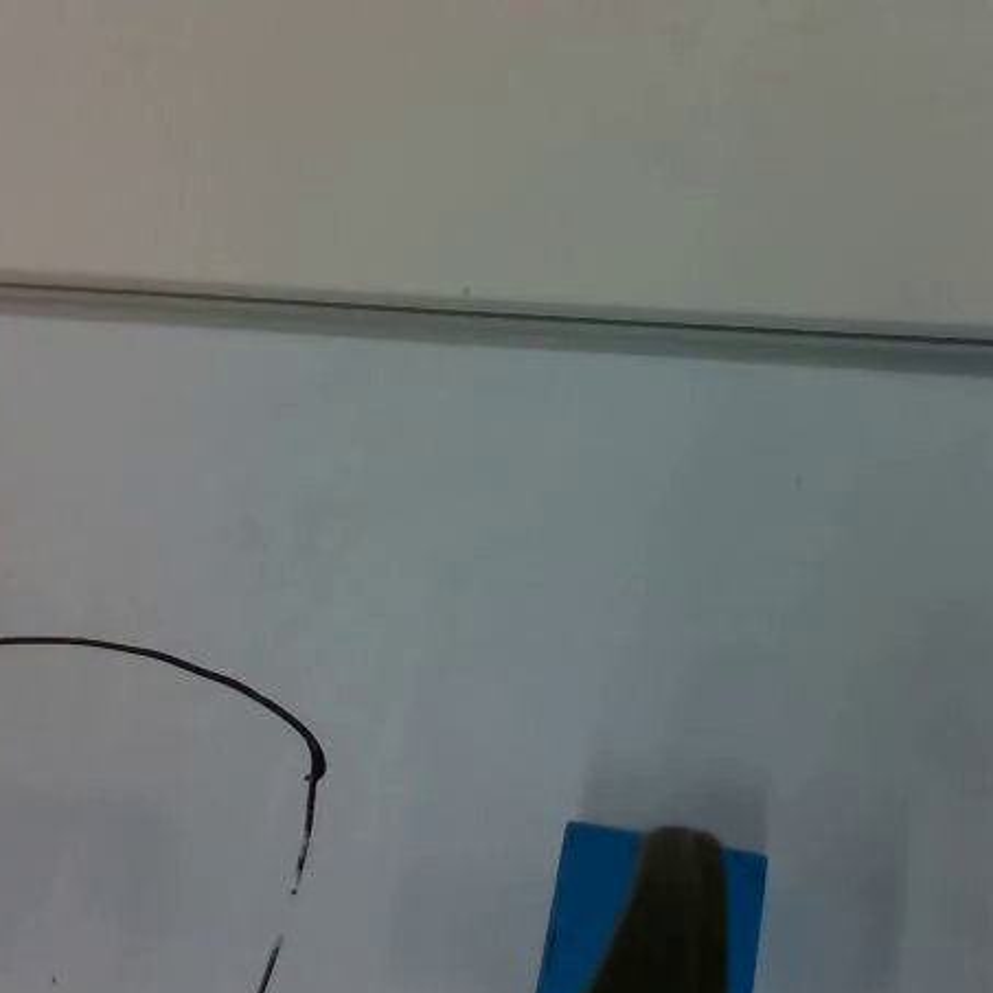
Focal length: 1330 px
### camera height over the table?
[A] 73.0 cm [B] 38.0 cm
B

